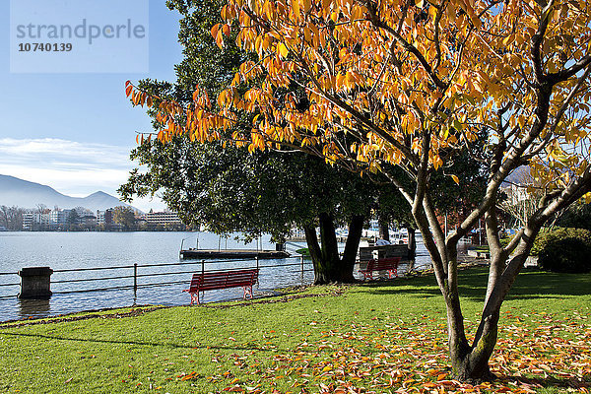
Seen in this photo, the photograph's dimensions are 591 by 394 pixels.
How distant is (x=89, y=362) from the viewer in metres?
5.92

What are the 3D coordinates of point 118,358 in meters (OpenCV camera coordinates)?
(-2.62, 2.38, 6.15)

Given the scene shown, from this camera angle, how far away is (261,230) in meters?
14.0

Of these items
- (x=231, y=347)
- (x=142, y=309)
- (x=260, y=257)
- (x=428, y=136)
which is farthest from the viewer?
(x=260, y=257)

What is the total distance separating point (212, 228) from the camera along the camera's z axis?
545 inches

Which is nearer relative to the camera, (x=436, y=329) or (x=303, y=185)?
(x=436, y=329)

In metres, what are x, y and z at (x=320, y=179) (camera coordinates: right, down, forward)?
(0.77, -0.53, 12.66)

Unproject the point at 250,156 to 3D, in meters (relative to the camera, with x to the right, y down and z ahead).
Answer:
(-1.33, -1.22, 12.37)

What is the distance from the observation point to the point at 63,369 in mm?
5660

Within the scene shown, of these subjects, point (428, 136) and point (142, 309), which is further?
point (142, 309)

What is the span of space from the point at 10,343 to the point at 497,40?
348 inches

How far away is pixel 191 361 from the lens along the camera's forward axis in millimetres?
5867

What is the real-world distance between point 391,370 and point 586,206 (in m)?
20.3

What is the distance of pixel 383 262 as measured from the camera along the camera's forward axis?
16516mm

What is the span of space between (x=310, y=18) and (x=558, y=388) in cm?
443

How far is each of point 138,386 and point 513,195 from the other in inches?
766

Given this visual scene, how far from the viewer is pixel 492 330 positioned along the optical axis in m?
4.32

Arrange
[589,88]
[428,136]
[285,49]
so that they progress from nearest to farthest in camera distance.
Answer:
1. [285,49]
2. [428,136]
3. [589,88]

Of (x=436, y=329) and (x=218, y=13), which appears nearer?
(x=436, y=329)

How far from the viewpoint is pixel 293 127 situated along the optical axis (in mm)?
5383

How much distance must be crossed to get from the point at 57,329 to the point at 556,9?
9.50 meters

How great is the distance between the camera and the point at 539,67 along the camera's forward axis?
11.8 feet

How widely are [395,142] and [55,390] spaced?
16.0ft
